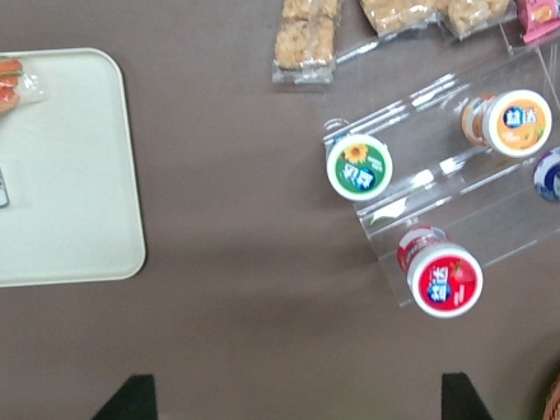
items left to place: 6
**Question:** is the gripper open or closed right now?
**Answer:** The gripper is open, with its fingers wide apart.

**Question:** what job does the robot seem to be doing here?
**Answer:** sorting or moving packaged snacks

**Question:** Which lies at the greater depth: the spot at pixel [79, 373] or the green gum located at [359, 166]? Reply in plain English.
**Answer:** The spot at pixel [79, 373].

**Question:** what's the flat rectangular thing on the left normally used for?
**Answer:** holding or carrying items

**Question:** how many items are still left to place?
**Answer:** There are 6 items left to place.

